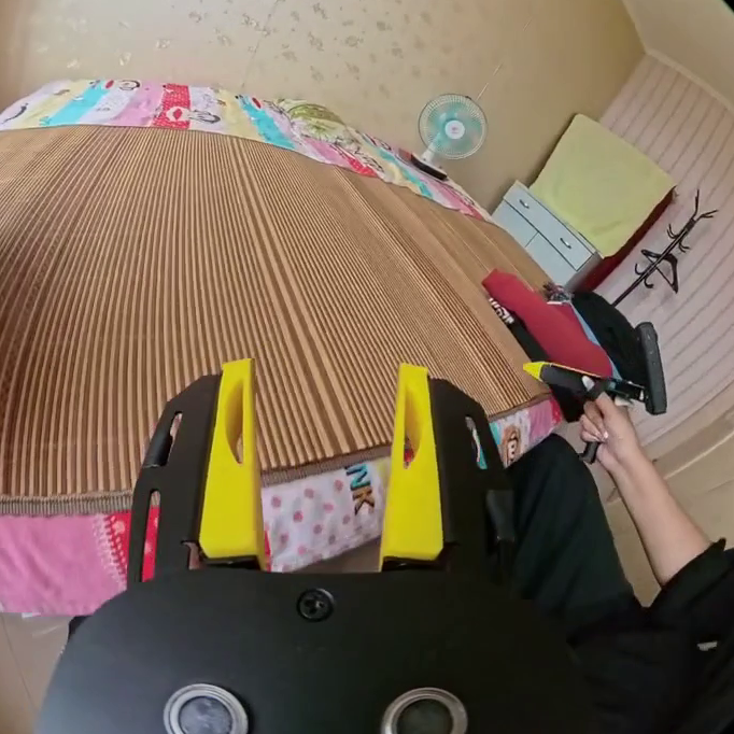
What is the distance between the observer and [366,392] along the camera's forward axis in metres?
0.34

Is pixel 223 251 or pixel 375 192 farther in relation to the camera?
pixel 375 192

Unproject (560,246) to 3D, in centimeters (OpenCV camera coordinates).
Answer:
(146.1, -87.9, 192.9)

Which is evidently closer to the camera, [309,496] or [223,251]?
[309,496]

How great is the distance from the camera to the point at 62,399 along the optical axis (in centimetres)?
16.6

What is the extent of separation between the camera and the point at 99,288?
232 millimetres

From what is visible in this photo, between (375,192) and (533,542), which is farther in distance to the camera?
(375,192)

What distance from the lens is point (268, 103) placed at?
1045mm

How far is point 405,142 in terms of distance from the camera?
60.98 inches

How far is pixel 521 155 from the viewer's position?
190.9cm

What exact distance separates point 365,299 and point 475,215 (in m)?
1.15

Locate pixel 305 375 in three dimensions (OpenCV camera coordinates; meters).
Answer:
(-0.063, 0.008, 0.306)

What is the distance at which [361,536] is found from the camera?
27.1cm

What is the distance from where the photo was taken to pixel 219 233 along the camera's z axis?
37.2 centimetres

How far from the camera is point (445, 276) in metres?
0.65

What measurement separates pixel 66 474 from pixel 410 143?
2092 mm

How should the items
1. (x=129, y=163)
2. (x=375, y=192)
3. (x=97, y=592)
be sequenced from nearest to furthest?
(x=97, y=592) < (x=129, y=163) < (x=375, y=192)

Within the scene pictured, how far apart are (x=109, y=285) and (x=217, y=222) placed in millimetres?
202

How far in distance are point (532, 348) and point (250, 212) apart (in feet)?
2.06

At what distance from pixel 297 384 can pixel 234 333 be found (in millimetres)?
86

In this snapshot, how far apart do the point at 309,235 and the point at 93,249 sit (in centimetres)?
33.6

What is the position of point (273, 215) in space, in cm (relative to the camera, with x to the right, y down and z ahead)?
(-15.5, -26.2, 46.9)

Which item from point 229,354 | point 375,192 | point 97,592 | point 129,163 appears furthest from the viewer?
point 375,192
